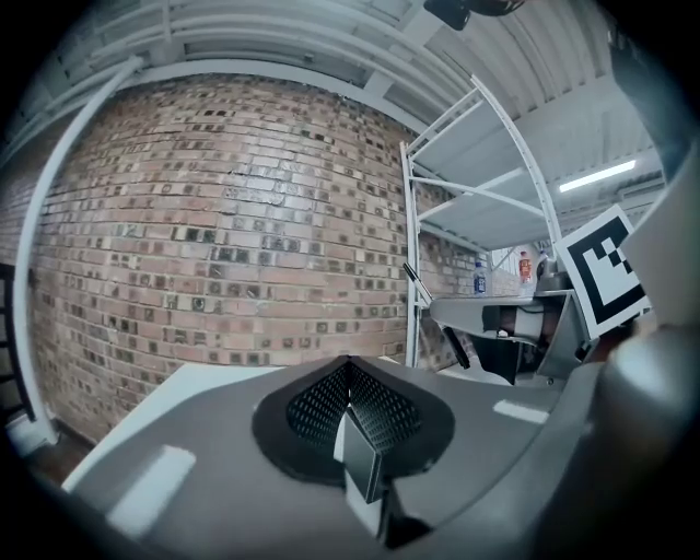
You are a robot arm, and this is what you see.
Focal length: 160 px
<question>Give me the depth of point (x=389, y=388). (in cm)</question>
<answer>6.7 cm</answer>
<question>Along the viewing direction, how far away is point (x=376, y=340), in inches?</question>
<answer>28.2 in</answer>
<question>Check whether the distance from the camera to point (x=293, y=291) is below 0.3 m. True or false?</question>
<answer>false</answer>
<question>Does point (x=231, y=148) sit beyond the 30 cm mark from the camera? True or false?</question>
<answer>true</answer>
